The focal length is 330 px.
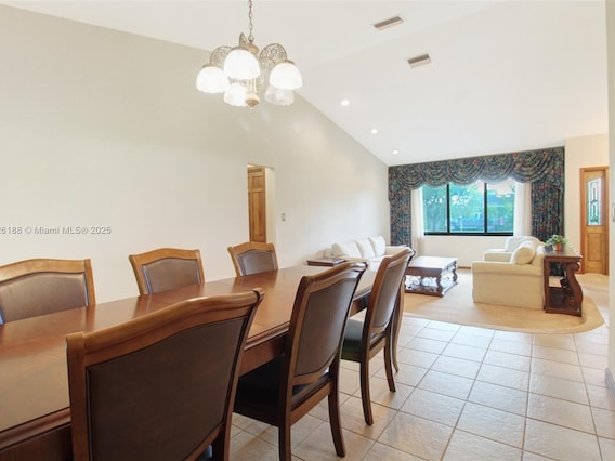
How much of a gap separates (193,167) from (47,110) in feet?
4.18

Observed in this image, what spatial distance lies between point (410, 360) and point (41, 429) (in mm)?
2401

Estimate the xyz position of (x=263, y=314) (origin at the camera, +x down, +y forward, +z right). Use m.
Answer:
(0.34, 1.37, -0.18)

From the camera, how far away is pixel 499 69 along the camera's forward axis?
3827mm

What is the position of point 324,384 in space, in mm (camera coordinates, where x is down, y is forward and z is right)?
(690, 1492, 76)

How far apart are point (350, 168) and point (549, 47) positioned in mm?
3440

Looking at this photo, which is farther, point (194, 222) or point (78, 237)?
point (194, 222)

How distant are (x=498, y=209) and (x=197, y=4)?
6549 mm

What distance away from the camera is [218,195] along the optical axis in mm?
3862

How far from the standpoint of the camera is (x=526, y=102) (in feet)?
14.7

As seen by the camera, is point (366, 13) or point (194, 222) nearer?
point (366, 13)

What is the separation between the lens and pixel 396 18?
302 cm

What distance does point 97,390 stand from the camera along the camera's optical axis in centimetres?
66

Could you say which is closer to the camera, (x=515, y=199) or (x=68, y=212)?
(x=68, y=212)

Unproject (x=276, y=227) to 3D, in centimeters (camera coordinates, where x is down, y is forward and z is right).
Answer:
(-4, 454, -41)

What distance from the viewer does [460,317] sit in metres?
3.60

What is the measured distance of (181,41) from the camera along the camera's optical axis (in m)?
3.32

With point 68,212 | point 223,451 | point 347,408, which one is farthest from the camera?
point 68,212

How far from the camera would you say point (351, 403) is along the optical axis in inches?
79.8

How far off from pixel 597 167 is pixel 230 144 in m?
5.87

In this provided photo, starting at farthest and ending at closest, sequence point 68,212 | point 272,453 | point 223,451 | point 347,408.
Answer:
1. point 68,212
2. point 347,408
3. point 272,453
4. point 223,451

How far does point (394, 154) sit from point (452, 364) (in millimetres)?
5235

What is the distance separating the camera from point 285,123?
4.72 meters
